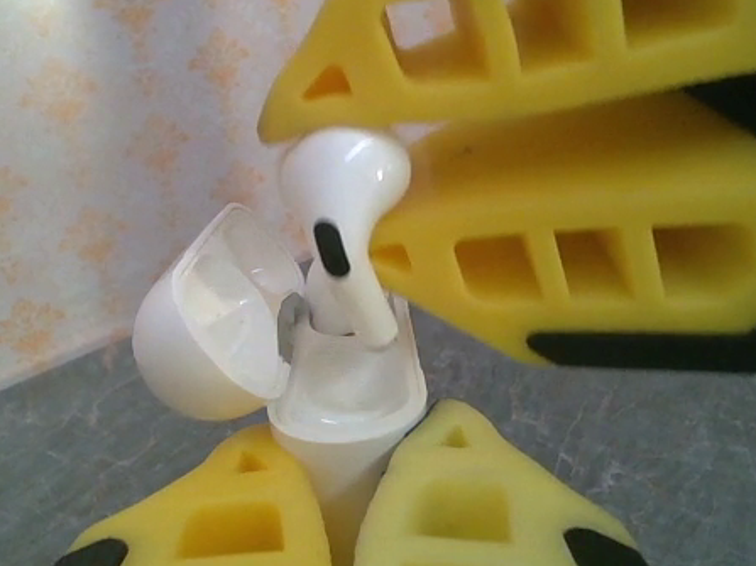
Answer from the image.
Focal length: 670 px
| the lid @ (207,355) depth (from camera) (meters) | 0.078 |
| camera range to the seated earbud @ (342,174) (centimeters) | 8.0 |
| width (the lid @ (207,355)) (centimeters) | 2.1 |
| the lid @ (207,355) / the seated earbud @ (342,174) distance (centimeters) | 2.7 |
